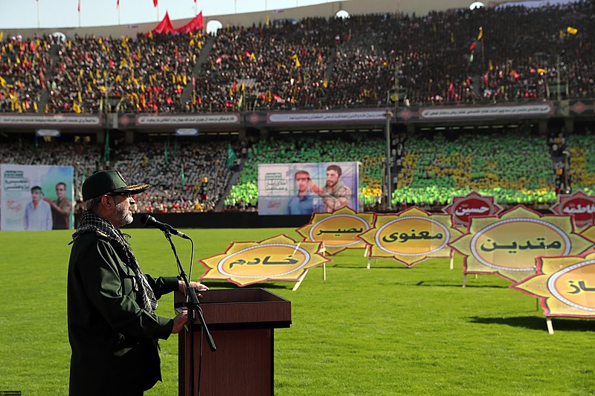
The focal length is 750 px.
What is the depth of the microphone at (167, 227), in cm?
455.5
